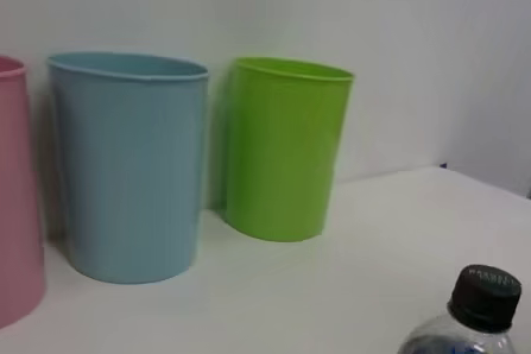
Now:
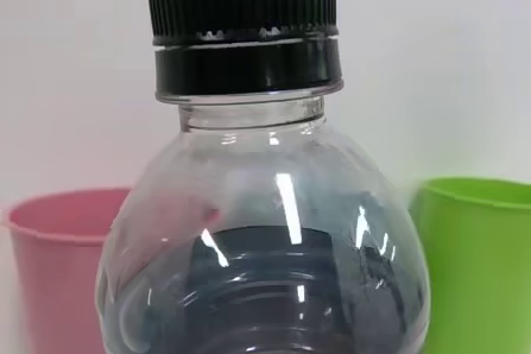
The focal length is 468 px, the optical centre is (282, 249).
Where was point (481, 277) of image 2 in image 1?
[283, 140]
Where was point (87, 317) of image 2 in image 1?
out of view
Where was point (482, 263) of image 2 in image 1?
[283, 127]
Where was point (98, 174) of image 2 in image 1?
out of view
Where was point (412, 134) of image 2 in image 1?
[222, 11]
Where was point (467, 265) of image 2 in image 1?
[271, 130]
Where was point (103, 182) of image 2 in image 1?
out of view
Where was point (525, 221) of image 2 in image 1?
[314, 89]
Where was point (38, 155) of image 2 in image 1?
out of view
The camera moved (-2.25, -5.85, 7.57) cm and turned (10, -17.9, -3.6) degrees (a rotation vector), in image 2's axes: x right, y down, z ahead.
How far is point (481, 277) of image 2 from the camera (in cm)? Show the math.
In image 1: (283, 140)
Lens distortion: small
Corrected for the turn = (283, 140) rotated by (-10, 17.9, 3.6) degrees = (437, 226)
Shift in y = 226 - 277 = -51 px
Pixels from centre = 226 - 249 = -23 px
Depth = (focal length · move down - pixels from centre · move ahead) / shift = (468 · (-5.85) - (-23) · 7.57) / (-51) = (-2737.8 - (-174.11)) / (-51) = -2563.69 / (-51) = 50.3 cm
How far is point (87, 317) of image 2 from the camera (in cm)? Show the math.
In image 1: out of view, so can't triangulate
Depth by eye ≈ 32.2 cm
